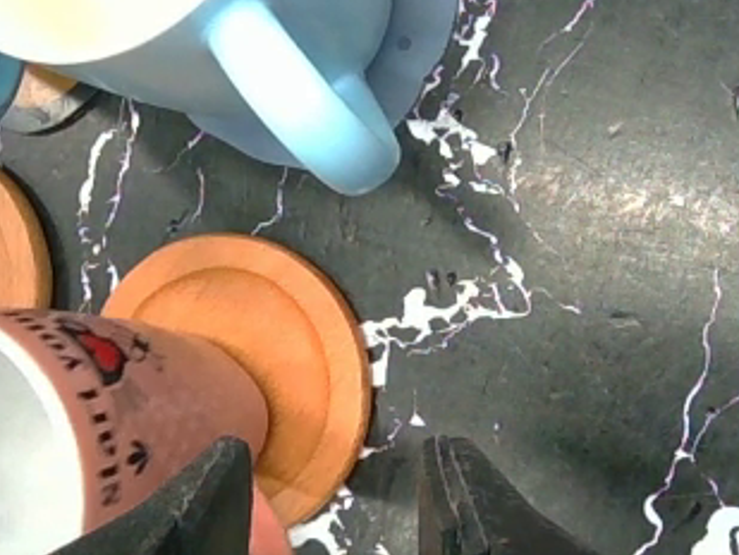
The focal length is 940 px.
Q: How far away does the orange-brown cup at column 25, row 436 sit from the point where this was shot?
A: Roughly 215 mm from the viewpoint.
Q: Need to know the nearer one: the point at column 139, row 489 or the point at column 422, row 281.
A: The point at column 139, row 489, it seems.
Q: Work out how far the orange-brown cup at column 25, row 436 is from the point at column 82, row 29.
A: Looks like 95 mm.
Q: What distance is the point at column 82, row 29 from the camera at?
A: 173 mm.
Q: I need to know: is the point at column 142, row 1 over 350 mm from the camera? (yes/no)
A: No
